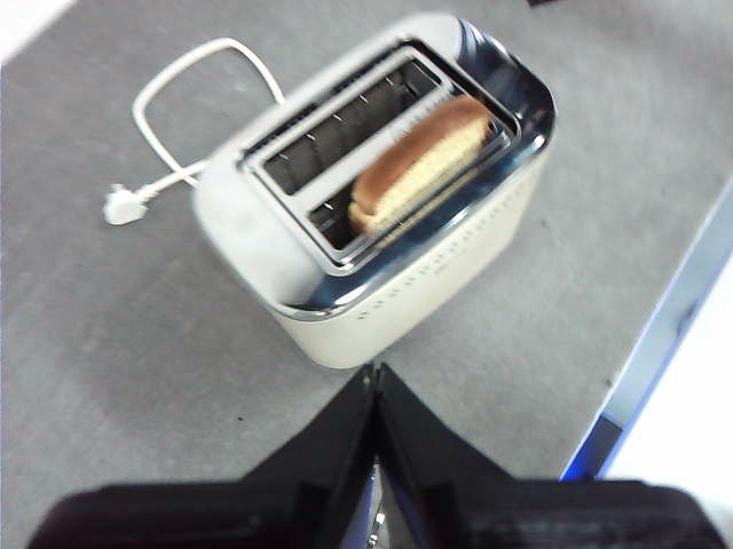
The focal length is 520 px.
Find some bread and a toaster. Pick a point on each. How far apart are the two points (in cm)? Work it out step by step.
Bread: pixel (449, 137), depth ≈ 31.3 cm
Toaster: pixel (345, 291), depth ≈ 32.0 cm
Difference across the image ≈ 11.2 cm
Depth difference = 32.0 - 31.3 = 0.7 cm
Total distance = √(difference across the image² + depth difference²) = √(11.2² + 0.7²) = 11.2 cm
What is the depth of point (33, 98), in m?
0.620
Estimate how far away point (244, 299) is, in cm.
51.2
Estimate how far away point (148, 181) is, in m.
0.569
